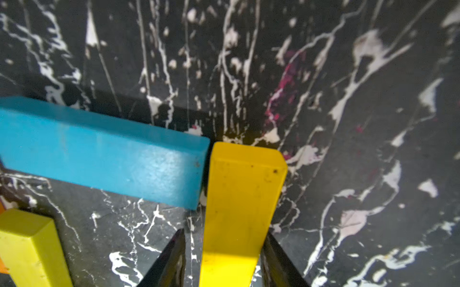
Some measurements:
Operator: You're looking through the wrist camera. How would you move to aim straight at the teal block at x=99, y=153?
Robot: 5.1 centimeters to the left, 5.6 centimeters up.
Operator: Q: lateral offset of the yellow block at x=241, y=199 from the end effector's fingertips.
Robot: 0.7 centimeters to the right.
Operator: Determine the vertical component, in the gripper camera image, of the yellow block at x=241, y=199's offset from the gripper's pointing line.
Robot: 3.9 centimeters up.
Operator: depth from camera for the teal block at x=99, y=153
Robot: ~6.5 centimeters.
